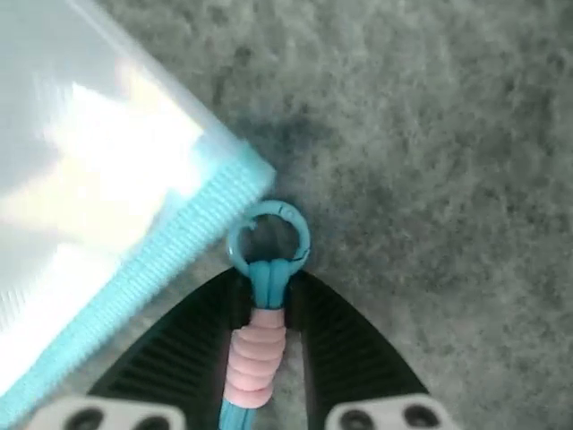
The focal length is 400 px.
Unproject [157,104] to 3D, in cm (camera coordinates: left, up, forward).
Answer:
(3.7, 3.0, 10.9)

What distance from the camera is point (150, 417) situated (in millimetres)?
71

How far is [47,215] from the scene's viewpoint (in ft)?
0.39

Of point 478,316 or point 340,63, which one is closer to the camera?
point 340,63

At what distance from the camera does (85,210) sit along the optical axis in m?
0.12

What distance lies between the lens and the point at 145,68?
0.11 metres

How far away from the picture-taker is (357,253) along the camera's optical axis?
0.12 meters

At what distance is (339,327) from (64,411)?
6.2cm

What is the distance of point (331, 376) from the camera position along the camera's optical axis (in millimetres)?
89

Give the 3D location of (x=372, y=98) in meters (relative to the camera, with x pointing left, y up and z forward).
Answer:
(-0.021, 0.031, 0.109)

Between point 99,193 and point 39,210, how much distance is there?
0.76 inches

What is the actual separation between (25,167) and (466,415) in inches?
6.27

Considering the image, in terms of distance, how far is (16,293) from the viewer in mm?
126

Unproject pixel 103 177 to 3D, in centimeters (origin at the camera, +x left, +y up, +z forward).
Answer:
(5.5, 1.1, 11.6)

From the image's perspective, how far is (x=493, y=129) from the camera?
0.11 metres

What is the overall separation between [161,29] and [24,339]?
0.348 ft

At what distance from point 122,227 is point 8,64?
0.05m

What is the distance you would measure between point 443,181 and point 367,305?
4.4 cm

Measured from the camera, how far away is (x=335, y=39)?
0.344 feet
